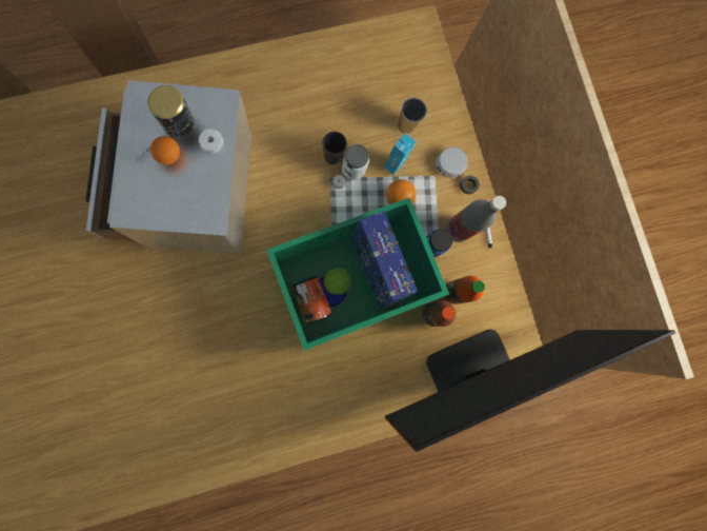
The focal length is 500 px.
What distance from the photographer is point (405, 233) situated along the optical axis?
53.60 inches

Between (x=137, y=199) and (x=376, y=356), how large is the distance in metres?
0.727

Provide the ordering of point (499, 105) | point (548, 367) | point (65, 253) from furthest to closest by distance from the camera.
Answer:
1. point (499, 105)
2. point (65, 253)
3. point (548, 367)

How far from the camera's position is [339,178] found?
1394mm

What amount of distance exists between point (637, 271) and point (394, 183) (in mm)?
651

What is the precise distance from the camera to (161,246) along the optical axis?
1.309m

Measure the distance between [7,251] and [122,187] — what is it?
48.0 centimetres

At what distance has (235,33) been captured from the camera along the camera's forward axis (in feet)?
7.421

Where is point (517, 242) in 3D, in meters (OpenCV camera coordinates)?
(0.603, -0.083, 1.867)

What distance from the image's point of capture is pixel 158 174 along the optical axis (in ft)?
3.635

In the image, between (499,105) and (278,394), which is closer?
(278,394)

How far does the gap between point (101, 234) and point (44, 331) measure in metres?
0.305

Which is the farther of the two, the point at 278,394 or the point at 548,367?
the point at 278,394

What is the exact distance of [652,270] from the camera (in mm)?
1239

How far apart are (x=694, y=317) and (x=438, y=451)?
1.312 m

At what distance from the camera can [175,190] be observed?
110.7 cm

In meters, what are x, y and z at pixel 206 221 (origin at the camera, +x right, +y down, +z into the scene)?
(-0.332, -0.098, 1.105)

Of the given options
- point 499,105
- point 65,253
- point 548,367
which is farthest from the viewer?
point 499,105

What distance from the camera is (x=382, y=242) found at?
45.89 inches

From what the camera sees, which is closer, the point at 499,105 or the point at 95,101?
the point at 95,101

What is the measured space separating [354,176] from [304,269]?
0.957ft

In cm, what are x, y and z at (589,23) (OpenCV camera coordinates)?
(113.4, -116.3, 244.6)

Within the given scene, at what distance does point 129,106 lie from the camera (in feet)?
3.679
